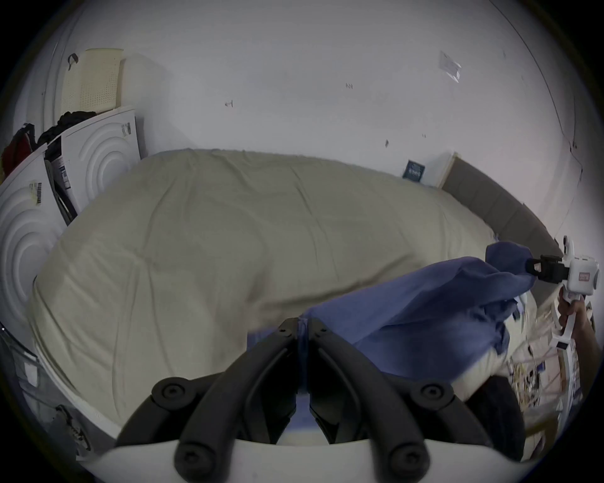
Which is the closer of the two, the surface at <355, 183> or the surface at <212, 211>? The surface at <212, 211>
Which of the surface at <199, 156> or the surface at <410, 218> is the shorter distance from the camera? The surface at <410, 218>
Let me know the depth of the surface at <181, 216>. 0.37 m
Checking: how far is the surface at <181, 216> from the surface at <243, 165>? 0.40 m
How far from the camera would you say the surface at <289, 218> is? 0.44 m
